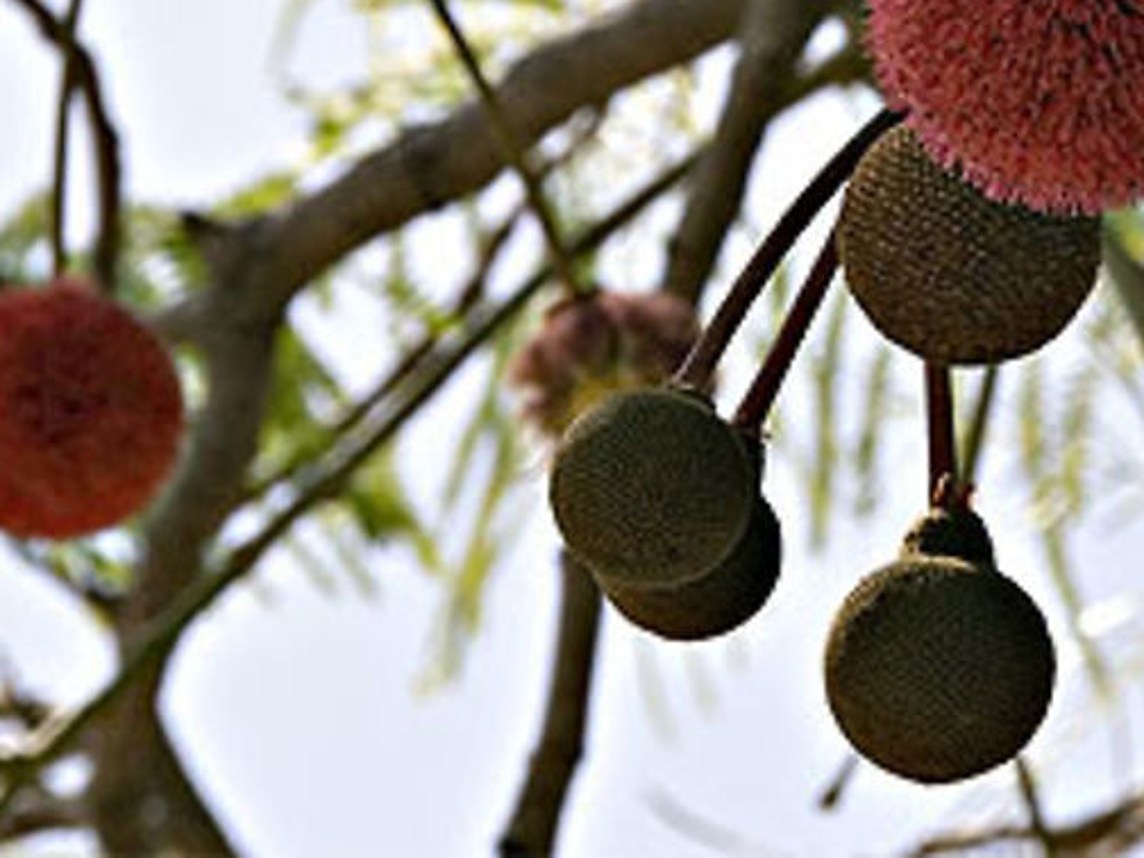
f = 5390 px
> Tell me the distance between the camera and pixel (80, 396). (in inches) Reply in plain English.
The camera is 26.3 in from pixel (80, 396).
> At what distance from the camera does the fruit stalk near (775, 250) appear (inches)? Reply in plain English.
The depth is 18.1 in.
> Which is at less depth: pixel (14, 439) or the round green fruit ball near (938, 668)? Reply in plain English.
The round green fruit ball near (938, 668).
> Let me know the depth of pixel (35, 430). (in inches) Reply in plain English.
That's 26.0 in.
> Report the depth value at pixel (949, 198). (in inches) Reply in plain English.
The depth is 17.6 in.
